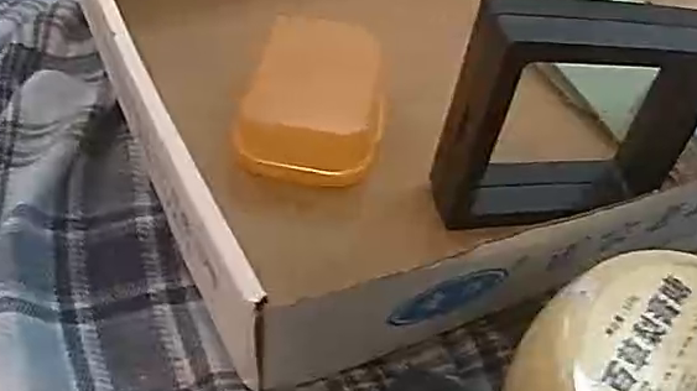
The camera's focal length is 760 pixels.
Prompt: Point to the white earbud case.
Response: I can't find the white earbud case in this picture.

Prompt: Find a cardboard box and give the pixel.
Response: 233,282

Prompt: Where in the image do you see the orange soap case, and how far from the camera (in cm)?
Response: 313,103, 21.4 cm

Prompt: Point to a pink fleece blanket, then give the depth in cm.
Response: I can't answer that: there isn't a pink fleece blanket in the photo.

